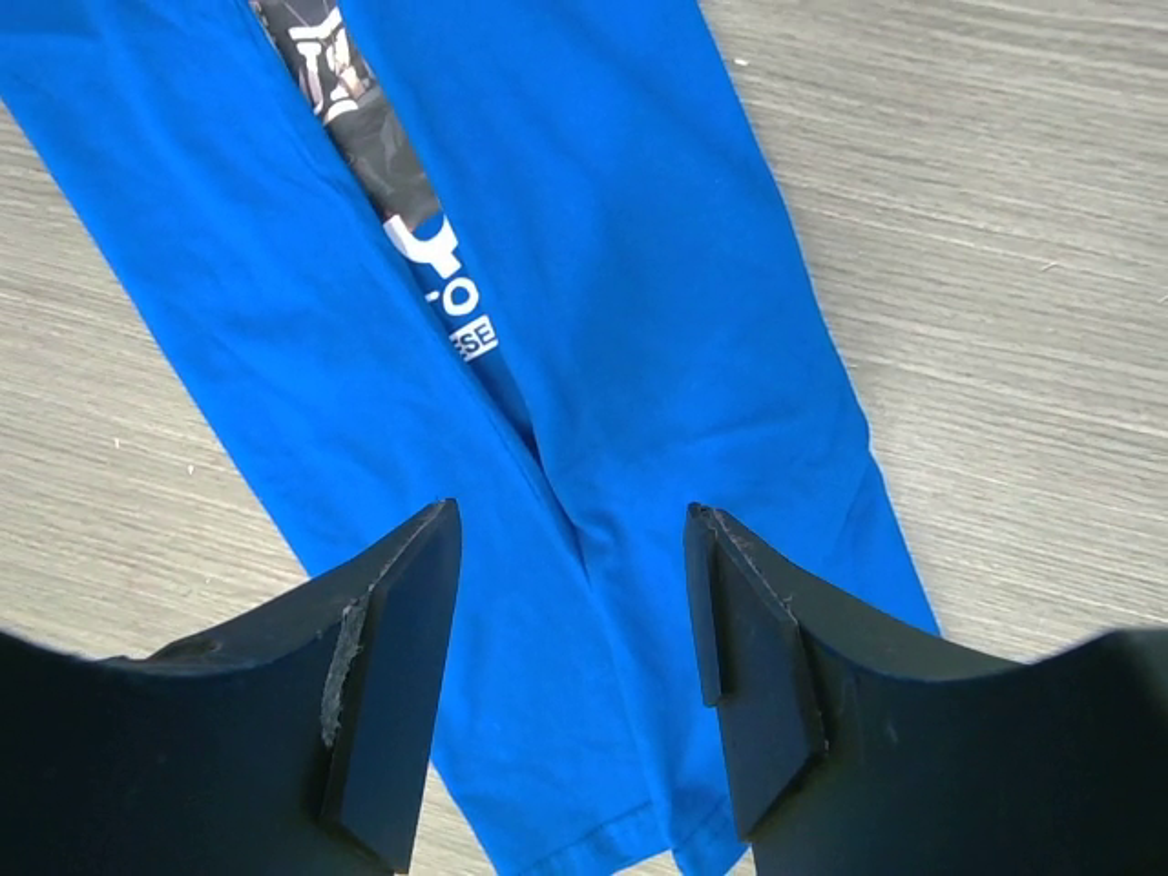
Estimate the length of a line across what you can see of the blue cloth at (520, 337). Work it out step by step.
Actual span ~ 22.9 cm
Endpoints: (262, 501), (771, 180)
Apparent span = sqrt((771 - 262)**2 + (501 - 180)**2) = 602 px
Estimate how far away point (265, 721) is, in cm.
6.1
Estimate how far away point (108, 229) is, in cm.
27.6
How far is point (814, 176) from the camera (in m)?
0.245
